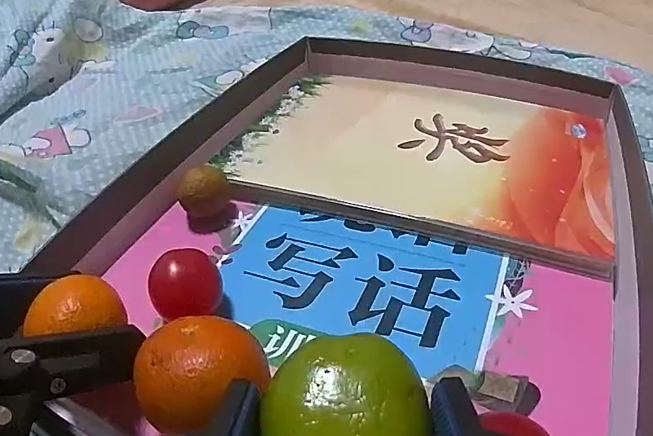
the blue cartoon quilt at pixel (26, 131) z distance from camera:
12.0 in.
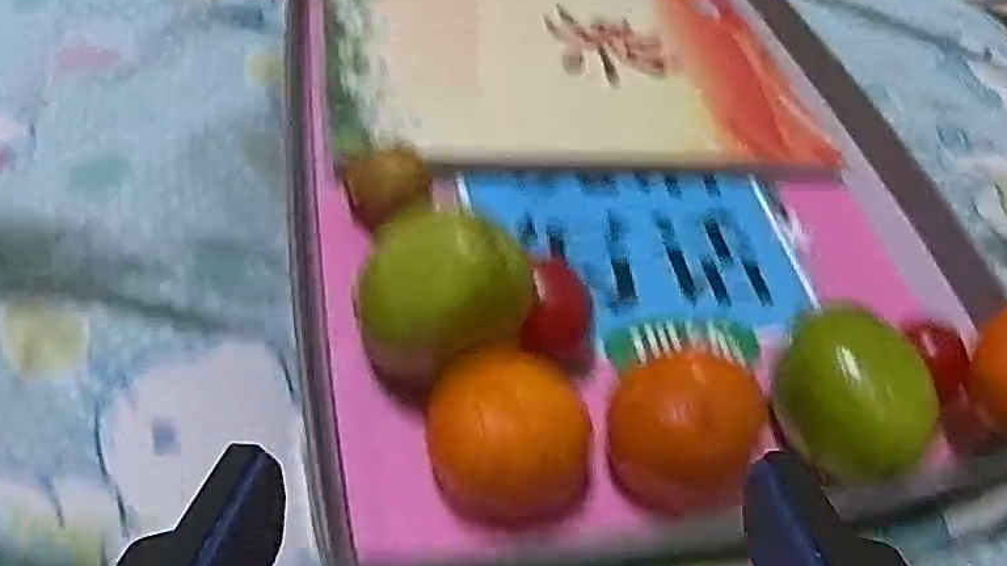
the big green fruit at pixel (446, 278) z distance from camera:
7.0 in.
